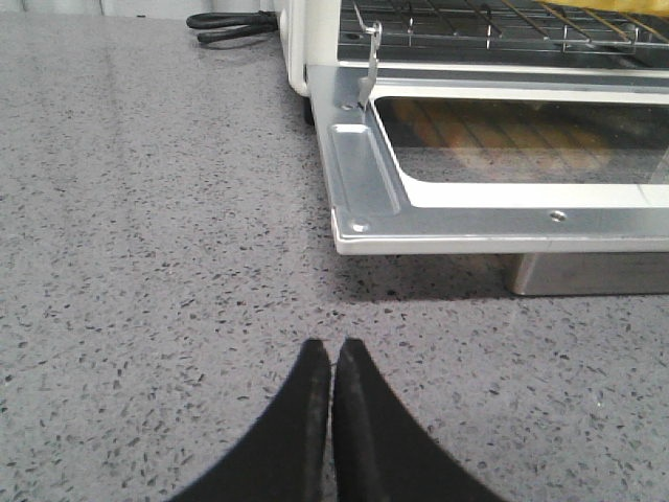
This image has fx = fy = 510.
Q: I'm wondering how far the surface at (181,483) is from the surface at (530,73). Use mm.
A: 287
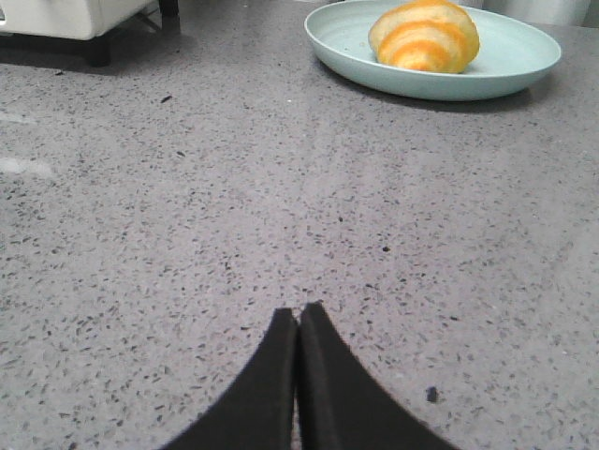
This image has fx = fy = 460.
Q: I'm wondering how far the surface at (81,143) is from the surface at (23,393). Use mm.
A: 156
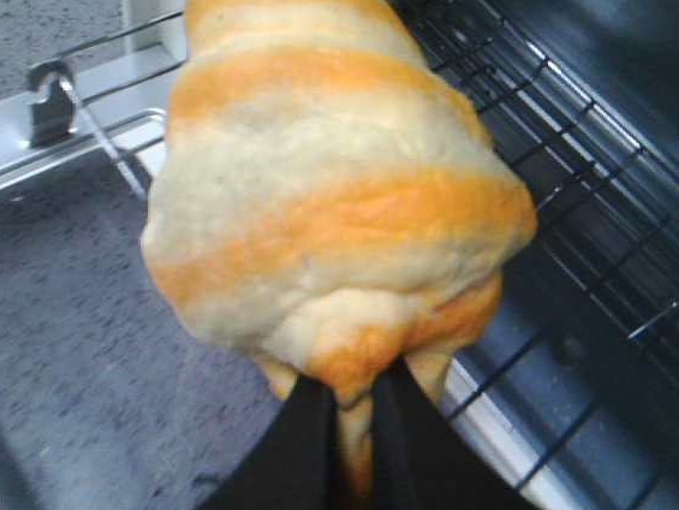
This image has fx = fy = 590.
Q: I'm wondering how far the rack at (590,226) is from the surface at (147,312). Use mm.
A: 204
